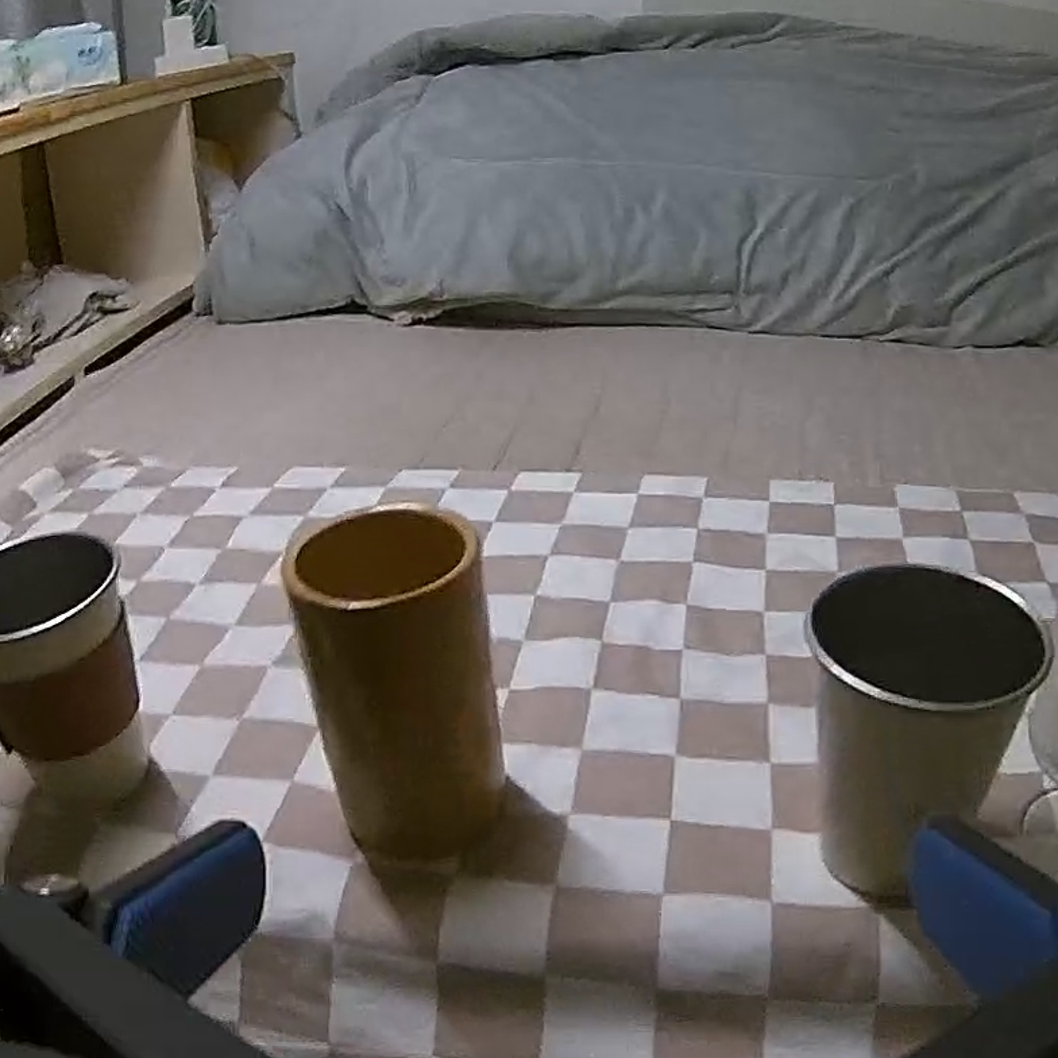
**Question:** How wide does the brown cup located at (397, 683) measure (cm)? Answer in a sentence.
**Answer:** The width of the brown cup located at (397, 683) is 6.6 centimetres.

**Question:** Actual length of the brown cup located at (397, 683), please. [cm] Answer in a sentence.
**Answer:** At its longest, the brown cup located at (397, 683) measures roughly 13.8 centimetres.

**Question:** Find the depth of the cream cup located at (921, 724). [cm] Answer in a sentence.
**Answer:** In this image, the depth of the cream cup located at (921, 724) is roughly 29.5 centimetres.

